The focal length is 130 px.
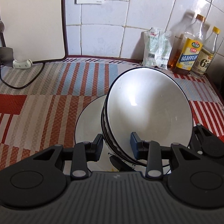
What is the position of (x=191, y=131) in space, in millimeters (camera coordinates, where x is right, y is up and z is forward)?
(100, -26, 143)

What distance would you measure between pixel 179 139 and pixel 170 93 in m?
0.06

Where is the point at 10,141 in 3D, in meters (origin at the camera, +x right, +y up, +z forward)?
(-0.251, -0.076, 0.240)

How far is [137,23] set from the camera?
355 millimetres

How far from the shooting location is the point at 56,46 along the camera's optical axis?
368 millimetres

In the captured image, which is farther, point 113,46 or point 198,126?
point 113,46

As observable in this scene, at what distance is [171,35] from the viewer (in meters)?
0.37

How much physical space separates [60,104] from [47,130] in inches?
2.98

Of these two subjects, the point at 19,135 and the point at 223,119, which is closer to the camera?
the point at 19,135

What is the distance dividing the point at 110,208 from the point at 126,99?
5.20 inches

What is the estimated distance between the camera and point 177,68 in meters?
0.43

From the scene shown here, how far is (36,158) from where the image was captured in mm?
73

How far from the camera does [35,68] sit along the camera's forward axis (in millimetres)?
390

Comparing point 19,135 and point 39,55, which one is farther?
point 39,55

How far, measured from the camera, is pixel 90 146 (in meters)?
0.10

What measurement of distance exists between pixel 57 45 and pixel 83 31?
10.0cm

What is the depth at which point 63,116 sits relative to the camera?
299mm
